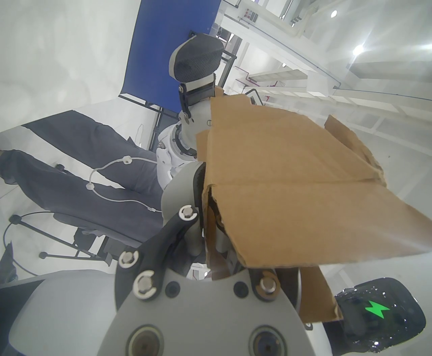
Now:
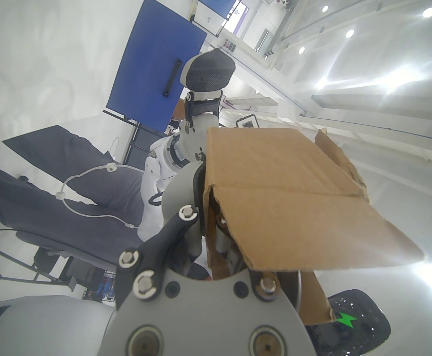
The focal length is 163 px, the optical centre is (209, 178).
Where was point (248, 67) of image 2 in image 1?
[272, 38]
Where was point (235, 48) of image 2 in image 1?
[257, 17]
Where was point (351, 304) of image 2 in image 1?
[383, 293]
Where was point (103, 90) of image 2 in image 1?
[116, 73]
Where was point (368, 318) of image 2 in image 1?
[401, 308]
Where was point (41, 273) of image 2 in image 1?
[81, 250]
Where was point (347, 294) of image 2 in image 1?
[380, 283]
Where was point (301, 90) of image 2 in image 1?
[334, 59]
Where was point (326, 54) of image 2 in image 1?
[362, 17]
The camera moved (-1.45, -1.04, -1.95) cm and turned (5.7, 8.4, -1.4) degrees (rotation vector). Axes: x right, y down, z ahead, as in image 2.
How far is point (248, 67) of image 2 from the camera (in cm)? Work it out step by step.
Match in image 1: (272, 38)
Lens distortion: too large to triangulate
Depth: about 636.4 cm
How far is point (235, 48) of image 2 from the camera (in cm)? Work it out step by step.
Match in image 1: (257, 17)
Lens distortion: too large to triangulate
Depth: about 588.8 cm
